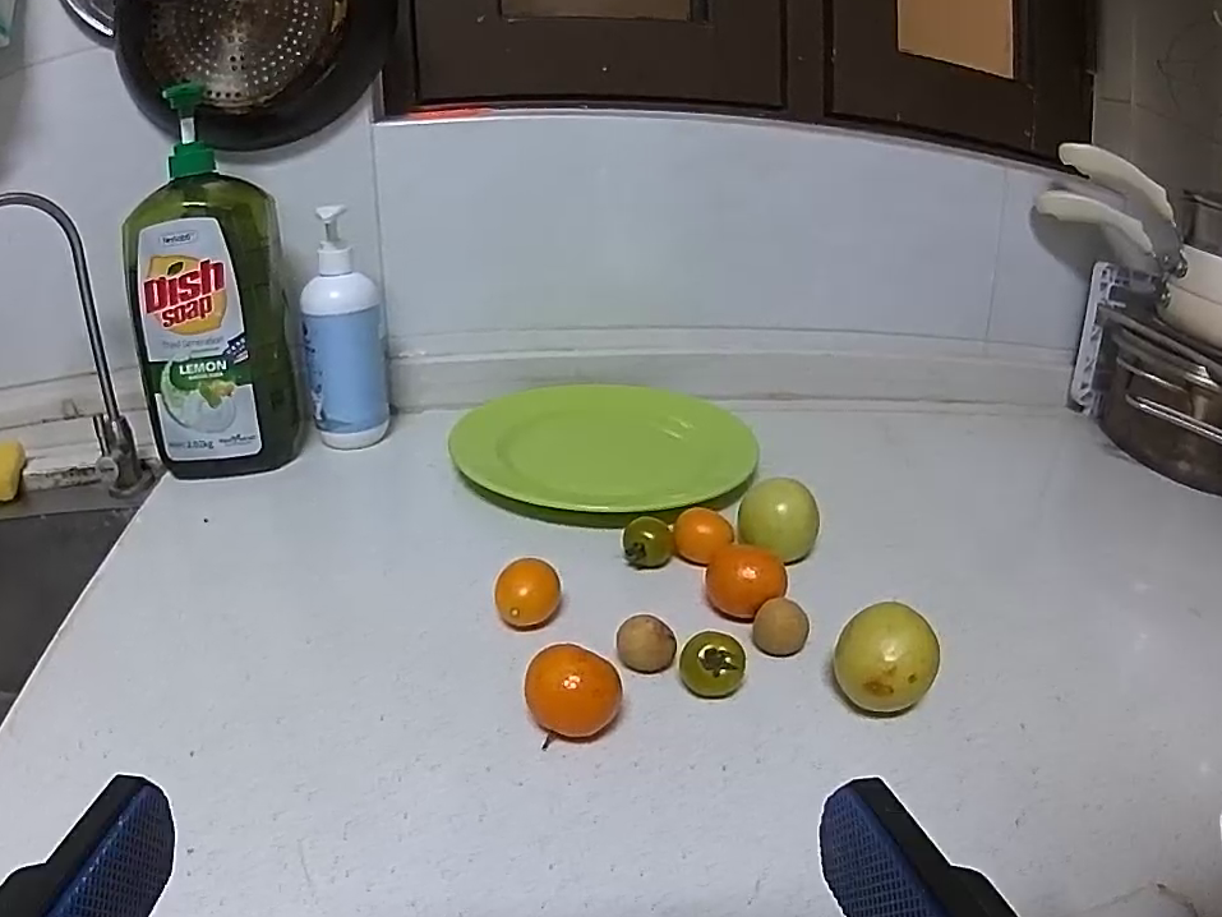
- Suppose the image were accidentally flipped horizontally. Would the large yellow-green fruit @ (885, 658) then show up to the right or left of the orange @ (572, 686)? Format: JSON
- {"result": "left"}
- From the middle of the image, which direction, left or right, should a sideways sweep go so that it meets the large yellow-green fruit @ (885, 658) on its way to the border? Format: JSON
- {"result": "right"}
